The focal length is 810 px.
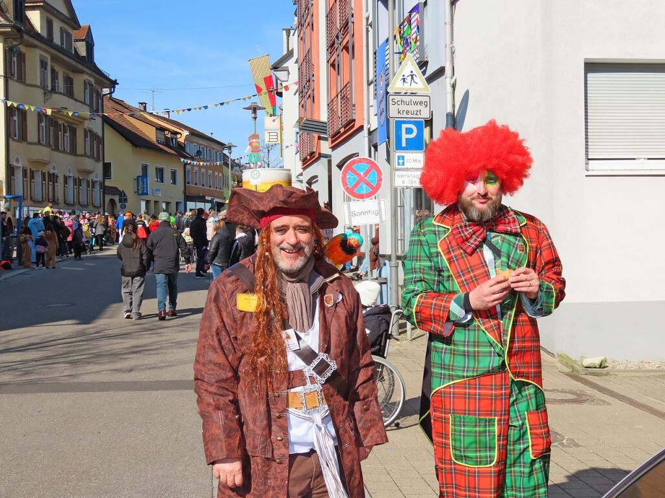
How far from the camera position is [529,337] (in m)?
3.31

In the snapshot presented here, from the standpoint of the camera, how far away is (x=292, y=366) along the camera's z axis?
9.35 feet

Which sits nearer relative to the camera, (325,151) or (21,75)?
(325,151)

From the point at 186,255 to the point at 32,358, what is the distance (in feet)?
36.5

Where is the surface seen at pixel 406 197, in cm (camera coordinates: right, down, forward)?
(149, -105, 1631)

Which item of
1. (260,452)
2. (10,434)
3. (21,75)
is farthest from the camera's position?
(21,75)

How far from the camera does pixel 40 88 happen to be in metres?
44.3

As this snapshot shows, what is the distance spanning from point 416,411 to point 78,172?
163 feet

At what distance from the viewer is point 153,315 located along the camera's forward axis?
14600 mm

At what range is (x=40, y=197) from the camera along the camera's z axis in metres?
45.8

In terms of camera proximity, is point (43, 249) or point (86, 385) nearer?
point (86, 385)

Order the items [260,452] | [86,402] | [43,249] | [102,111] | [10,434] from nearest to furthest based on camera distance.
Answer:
[260,452], [10,434], [86,402], [43,249], [102,111]

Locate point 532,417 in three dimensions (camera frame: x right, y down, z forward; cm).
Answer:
(80, 68, 324)

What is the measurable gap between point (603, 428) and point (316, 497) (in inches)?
170

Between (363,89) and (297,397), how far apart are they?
58.1ft

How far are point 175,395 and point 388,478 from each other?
321 centimetres

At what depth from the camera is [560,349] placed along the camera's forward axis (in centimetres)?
920

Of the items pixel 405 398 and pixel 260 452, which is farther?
pixel 405 398

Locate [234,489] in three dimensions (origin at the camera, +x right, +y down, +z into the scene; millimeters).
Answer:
(-342, 840, 2824)

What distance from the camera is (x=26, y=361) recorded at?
9.74 meters

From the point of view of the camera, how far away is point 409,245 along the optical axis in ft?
11.7

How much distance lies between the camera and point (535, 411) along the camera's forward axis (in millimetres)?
3250

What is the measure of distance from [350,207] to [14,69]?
3469 cm
